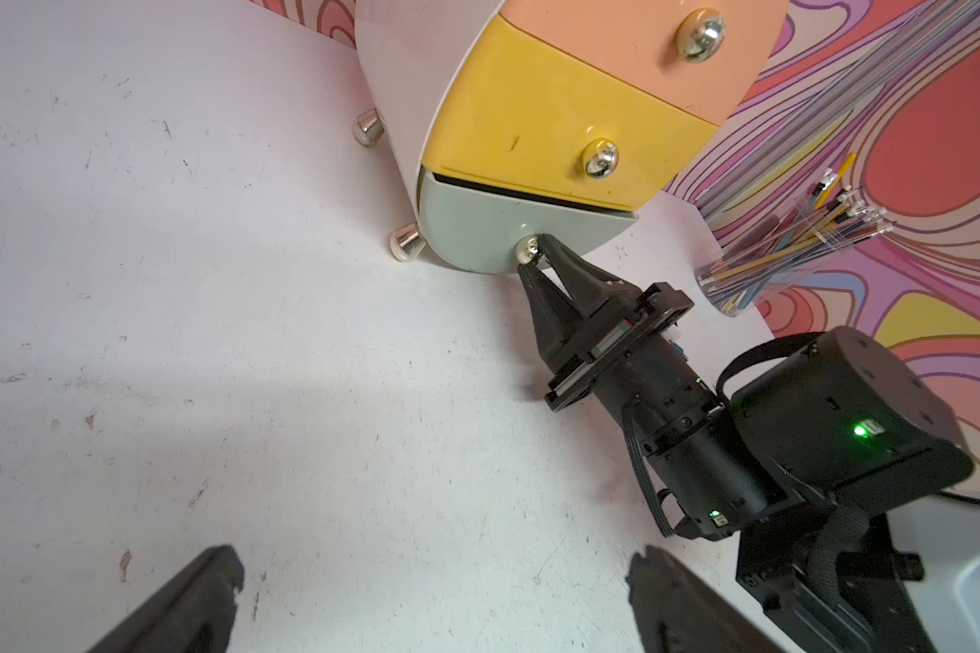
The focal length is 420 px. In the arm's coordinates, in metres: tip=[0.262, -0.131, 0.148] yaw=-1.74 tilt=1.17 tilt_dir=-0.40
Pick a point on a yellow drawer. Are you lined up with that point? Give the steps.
Yellow drawer: at (527, 106)
Going straight down, the gripper lands at: (291, 621)
Gap right in the image ≈ 0.048 m
Gap up in the image ≈ 0.207 m
Image right, in the arm's axes = (cos(yaw), sin(yaw)) = (cos(-1.74), sin(-1.74)) = (-0.168, -0.986)
Image up, in the arm's axes = (-sin(yaw), cos(yaw)) = (0.986, -0.168)
Move = gap right · image right + gap up · image up = 0.048 · (-0.168, -0.986) + 0.207 · (0.986, -0.168) = (0.196, -0.082) m
Goal = tip + move = (0.262, -0.131) + (0.196, -0.082) = (0.458, -0.213) m
Length of the move = √(0.196² + (-0.082)²) = 0.212 m
Lined up (within 0.02 m)? 0.212 ≥ 0.02, so no
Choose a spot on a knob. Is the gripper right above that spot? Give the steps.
Knob: at (700, 34)
Going straight down, the gripper lands at: (291, 621)
Gap right in the image ≈ 0.109 m
Gap up in the image ≈ 0.222 m
Image right, in the arm's axes = (cos(yaw), sin(yaw)) = (cos(-1.74), sin(-1.74)) = (-0.168, -0.986)
Image up, in the arm's axes = (-sin(yaw), cos(yaw)) = (0.986, -0.168)
Move = gap right · image right + gap up · image up = 0.109 · (-0.168, -0.986) + 0.222 · (0.986, -0.168) = (0.201, -0.145) m
Goal = tip + move = (0.262, -0.131) + (0.201, -0.145) = (0.463, -0.276) m
Length of the move = √(0.201² + (-0.145)²) = 0.248 m
Lined up (within 0.02 m)? 0.248 ≥ 0.02, so no
